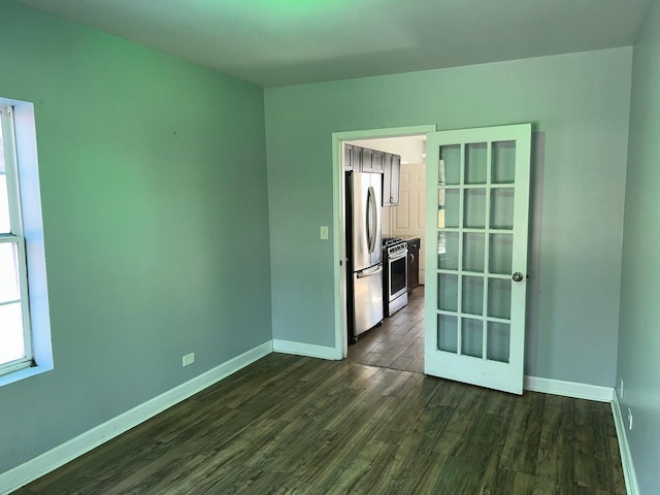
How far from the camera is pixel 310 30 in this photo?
281 centimetres

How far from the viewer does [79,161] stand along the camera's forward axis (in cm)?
278

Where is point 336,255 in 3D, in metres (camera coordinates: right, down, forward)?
(0.06, 0.07, 4.37)

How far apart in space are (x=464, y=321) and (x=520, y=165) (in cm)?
133

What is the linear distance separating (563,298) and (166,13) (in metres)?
3.29

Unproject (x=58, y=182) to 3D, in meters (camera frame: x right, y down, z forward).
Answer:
(-1.55, -0.37, 2.66)

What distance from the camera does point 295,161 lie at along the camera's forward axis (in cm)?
444

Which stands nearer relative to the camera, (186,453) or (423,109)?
(186,453)

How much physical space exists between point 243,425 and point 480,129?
278cm

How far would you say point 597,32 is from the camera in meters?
2.89

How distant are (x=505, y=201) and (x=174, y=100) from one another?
2.62 m

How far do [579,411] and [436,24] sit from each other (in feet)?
9.18

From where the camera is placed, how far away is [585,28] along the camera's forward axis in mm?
2816

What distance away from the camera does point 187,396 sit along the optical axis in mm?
3656

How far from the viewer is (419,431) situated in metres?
3.10

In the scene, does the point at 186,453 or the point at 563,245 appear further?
the point at 563,245

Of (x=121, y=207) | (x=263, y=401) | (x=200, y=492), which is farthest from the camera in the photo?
(x=263, y=401)

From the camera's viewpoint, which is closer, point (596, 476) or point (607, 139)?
point (596, 476)

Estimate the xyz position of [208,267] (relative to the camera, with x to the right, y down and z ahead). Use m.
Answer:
(-1.00, 0.17, 3.84)

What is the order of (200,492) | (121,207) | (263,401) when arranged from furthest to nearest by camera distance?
1. (263,401)
2. (121,207)
3. (200,492)

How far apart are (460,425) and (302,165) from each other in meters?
2.60

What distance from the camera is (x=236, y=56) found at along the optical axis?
132 inches

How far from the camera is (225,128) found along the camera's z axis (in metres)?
3.96
